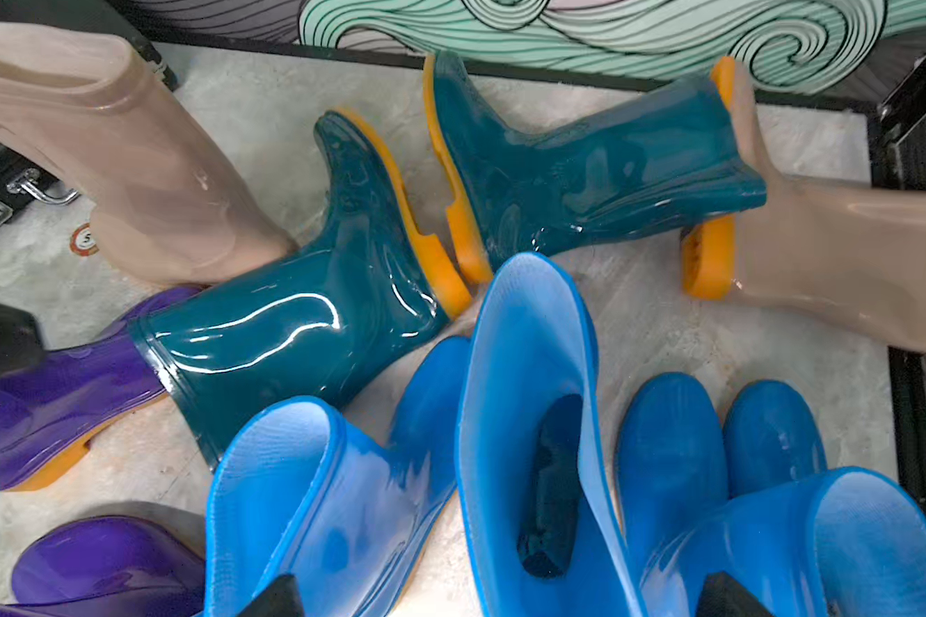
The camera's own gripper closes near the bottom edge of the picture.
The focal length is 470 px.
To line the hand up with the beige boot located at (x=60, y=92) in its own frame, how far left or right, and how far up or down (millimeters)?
left 241, up 85
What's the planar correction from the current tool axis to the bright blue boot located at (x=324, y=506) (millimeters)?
left 64, down 44
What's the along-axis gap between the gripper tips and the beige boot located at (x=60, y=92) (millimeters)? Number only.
222
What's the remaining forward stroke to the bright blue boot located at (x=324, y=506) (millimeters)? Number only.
67
